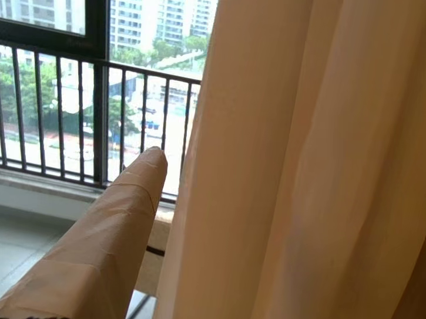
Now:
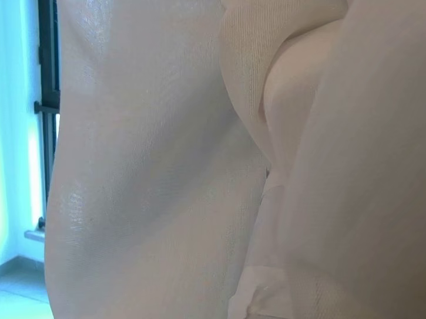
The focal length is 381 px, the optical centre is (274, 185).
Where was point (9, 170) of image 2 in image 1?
out of view
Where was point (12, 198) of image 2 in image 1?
out of view
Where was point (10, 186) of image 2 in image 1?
out of view
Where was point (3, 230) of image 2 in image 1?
out of view
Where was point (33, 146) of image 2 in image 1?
out of view
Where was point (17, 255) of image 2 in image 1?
out of view
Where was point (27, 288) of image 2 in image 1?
out of view
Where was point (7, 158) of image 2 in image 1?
out of view
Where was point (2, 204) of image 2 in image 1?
out of view
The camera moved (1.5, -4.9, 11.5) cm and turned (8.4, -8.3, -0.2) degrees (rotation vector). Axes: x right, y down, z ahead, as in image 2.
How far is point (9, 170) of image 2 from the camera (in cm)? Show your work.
Same point in image 1: out of view, so can't triangulate
Depth by eye ≈ 226.3 cm
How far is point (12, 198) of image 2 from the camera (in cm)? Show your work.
Same point in image 1: out of view, so can't triangulate
Depth by eye ≈ 231.3 cm
